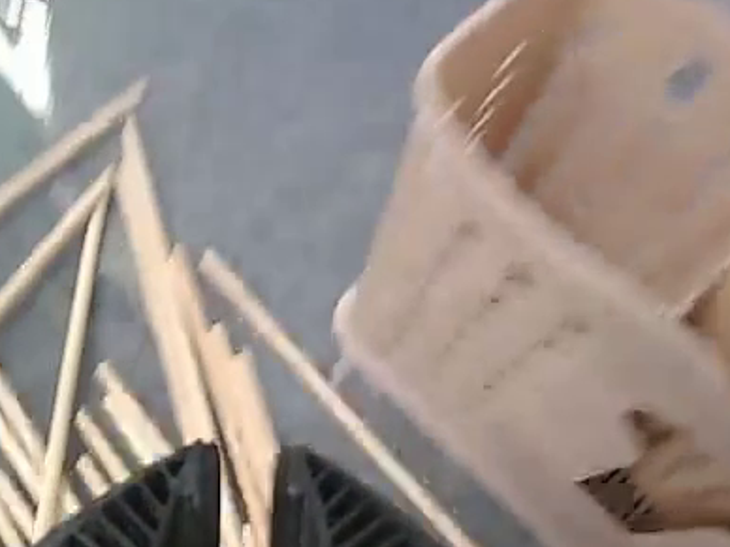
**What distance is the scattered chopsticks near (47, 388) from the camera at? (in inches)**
11.7 inches

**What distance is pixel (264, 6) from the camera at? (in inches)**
14.6 inches

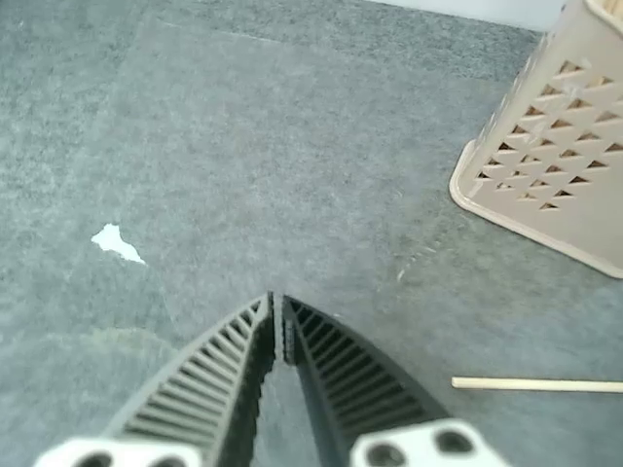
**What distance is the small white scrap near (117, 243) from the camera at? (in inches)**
9.5 inches

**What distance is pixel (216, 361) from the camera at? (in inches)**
3.9 inches

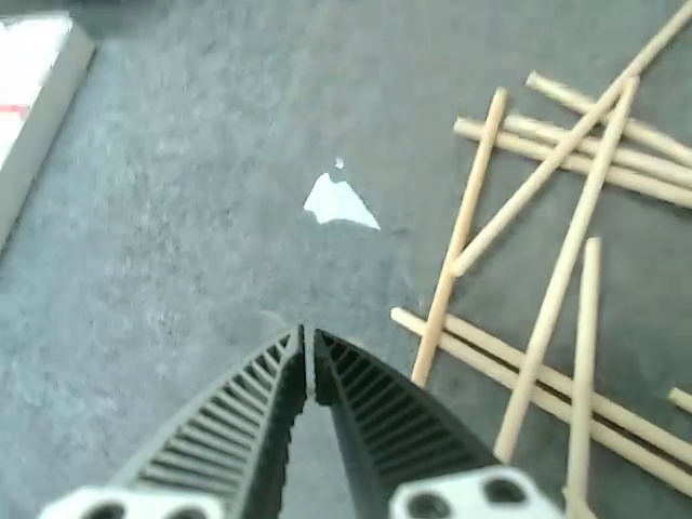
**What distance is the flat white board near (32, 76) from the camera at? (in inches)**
10.7 inches

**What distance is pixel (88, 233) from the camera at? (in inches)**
9.2 inches

